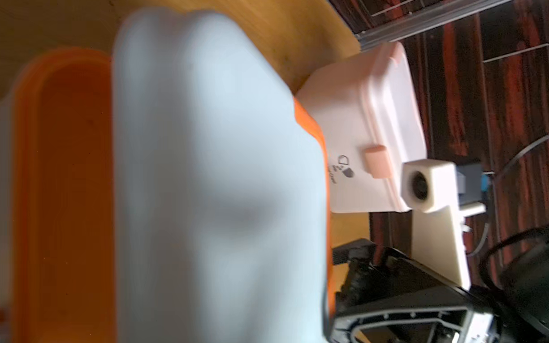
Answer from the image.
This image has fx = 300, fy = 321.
How far back from the lens is the spot at pixel (443, 330) (cm)? Just the number.

16.6

How far back from the lens is the spot at pixel (248, 141) (cm)? Just the number.

9.8

How far back from the lens is the spot at pixel (502, 177) (cm)? Just the number.

58.2

How far back from the lens is the spot at pixel (495, 233) (cm)? Just the number.

57.5

How far back from the lens is the spot at pixel (460, 287) (cm)? Just the number.

18.6

